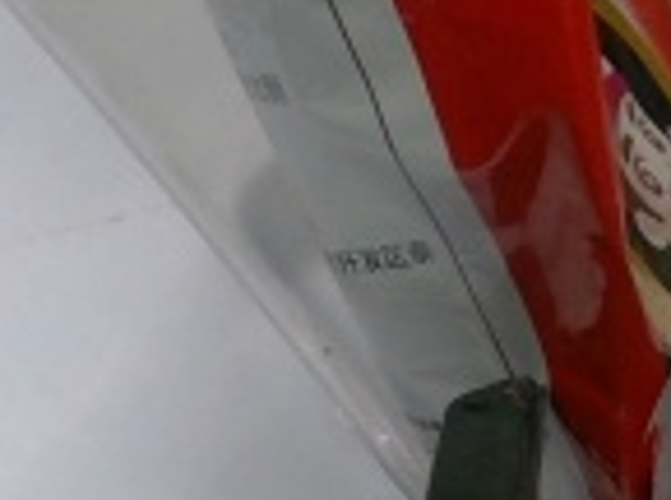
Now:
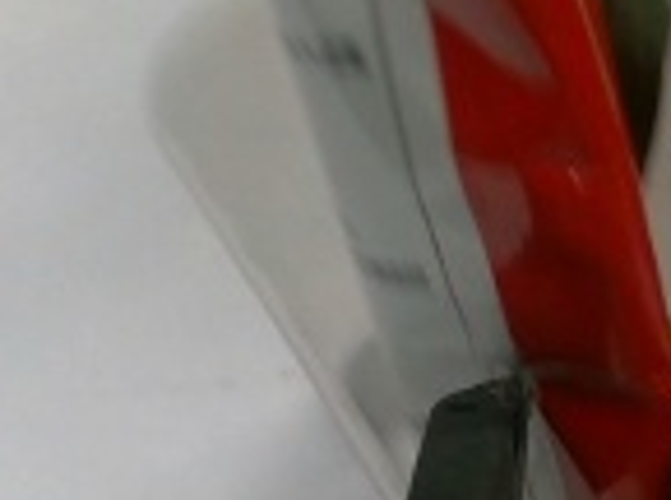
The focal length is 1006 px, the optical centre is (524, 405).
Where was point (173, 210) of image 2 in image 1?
[29, 67]
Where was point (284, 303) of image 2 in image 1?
[163, 147]
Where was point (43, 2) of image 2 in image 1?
out of view
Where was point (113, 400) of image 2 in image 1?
out of view
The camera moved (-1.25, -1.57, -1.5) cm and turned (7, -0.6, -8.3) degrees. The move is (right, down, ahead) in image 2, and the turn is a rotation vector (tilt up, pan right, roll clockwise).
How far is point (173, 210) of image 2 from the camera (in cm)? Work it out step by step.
Match in image 1: (29, 67)
Lens distortion: small
With the camera's turn undone = (29, 67) rotated by (-7, 0.6, 8.3) degrees = (103, 136)
Disparity in y = 136 - 210 = -74 px
Pixels from centre = 136 - 405 = -269 px
Depth = (focal length * move down - pixels from centre * move ahead) / disparity = (1006 * (-1.57) - (-269) * (-1.5)) / (-74) = (-1579.42 - 403.5) / (-74) = -1982.92 / (-74) = 26.8 cm
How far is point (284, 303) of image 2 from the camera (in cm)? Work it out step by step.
Match in image 1: (163, 147)
Lens distortion: small
With the camera's turn undone = (163, 147) rotated by (-7, 0.6, 8.3) degrees = (215, 228)
Disparity in y = 228 - 303 = -75 px
Pixels from centre = 228 - 405 = -177 px
Depth = (focal length * move down - pixels from centre * move ahead) / disparity = (1006 * (-1.57) - (-177) * (-1.5)) / (-75) = (-1579.42 - 265.5) / (-75) = -1844.92 / (-75) = 24.6 cm
